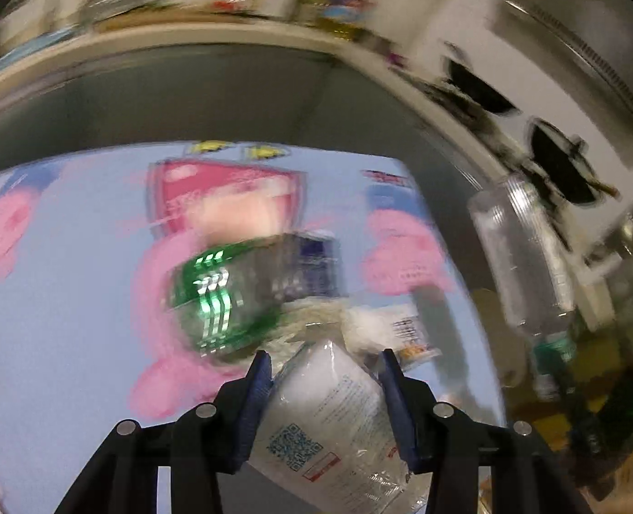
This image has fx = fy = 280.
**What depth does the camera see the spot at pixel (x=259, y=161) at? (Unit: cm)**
I'd estimate 39.5 cm.

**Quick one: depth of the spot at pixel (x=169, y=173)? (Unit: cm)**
Its depth is about 32.2 cm.

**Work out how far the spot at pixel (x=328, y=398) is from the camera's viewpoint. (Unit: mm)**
96 mm or so.

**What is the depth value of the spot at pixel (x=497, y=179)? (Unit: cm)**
Depth: 57.0 cm.

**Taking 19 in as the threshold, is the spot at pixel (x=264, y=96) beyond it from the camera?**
yes

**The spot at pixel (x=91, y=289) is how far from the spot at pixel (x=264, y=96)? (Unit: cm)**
I get 75.7 cm.

